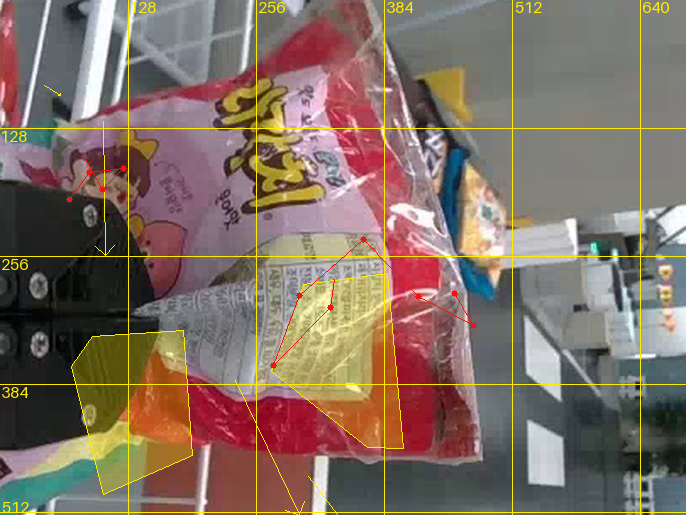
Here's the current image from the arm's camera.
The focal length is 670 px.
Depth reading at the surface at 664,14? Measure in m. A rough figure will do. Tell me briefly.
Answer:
1.4 m, roughly.
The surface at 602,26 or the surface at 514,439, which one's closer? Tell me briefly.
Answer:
It looks like the surface at 602,26 is nearer.
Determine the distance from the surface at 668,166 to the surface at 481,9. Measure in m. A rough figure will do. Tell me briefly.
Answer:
About 0.7 m, straight-line.
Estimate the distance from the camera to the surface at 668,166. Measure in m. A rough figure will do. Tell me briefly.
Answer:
The surface at 668,166 sits about 1.7 m away.
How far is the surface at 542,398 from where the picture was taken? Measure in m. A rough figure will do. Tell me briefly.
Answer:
Depth: 6.2 m.
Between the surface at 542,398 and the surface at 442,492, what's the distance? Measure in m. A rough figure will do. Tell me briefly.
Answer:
Roughly 3.0 m in a straight line.
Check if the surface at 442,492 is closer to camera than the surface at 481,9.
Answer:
No
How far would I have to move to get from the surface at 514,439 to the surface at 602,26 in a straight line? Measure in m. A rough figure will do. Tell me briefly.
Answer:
approx 4.2 m
